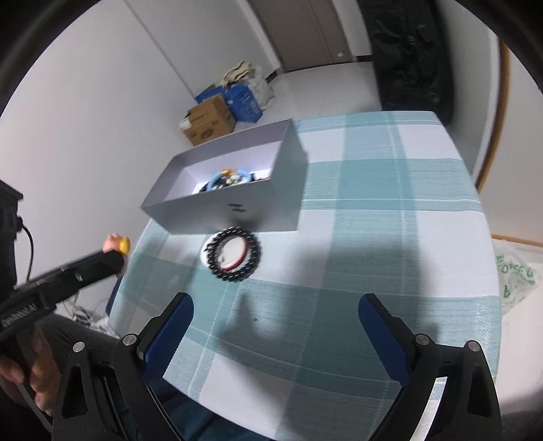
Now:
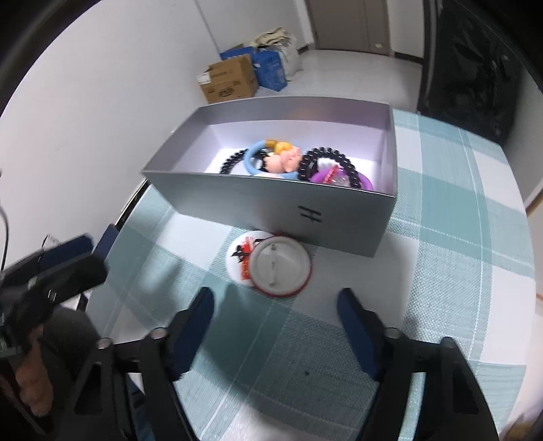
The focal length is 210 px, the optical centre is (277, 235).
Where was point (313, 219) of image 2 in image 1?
[241, 211]
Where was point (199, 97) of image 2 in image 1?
[184, 141]
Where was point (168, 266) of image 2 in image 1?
[166, 270]
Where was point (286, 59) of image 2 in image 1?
[256, 90]
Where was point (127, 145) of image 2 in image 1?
[127, 196]
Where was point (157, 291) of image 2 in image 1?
[159, 289]
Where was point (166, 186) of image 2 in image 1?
[159, 214]
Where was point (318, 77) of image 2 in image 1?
[289, 100]
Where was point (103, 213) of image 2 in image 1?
hidden
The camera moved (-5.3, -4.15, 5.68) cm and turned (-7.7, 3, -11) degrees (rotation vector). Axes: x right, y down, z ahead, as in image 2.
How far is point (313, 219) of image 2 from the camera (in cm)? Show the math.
In image 1: (241, 211)
Lens distortion: small
With the camera's turn undone = (241, 211) rotated by (7.7, -3, 11) degrees = (237, 174)
Parallax in x = 237 − 313 = -76 px
Pixels from centre = 237 − 277 = -40 px
Depth = (focal length × move right − pixels from centre × move ahead) ÷ parallax = (210 × (-5.3) − (-40) × 5.68) ÷ (-76) = (-1113 − (-227.2)) ÷ (-76) = -885.8 ÷ (-76) = 11.7 cm
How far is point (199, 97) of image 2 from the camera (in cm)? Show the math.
In image 1: (184, 141)
Lens distortion: too large to triangulate
Depth ≈ 93.5 cm
